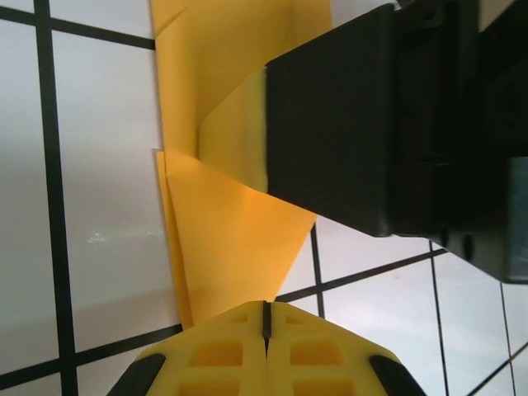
Q: Right or left: which way to slide the gripper toward the paper at (223, 240)?
A: left
Q: What advance is still needed to bring the fingertips level with the paper at (223, 240)? Answer in millimeters.
A: 34
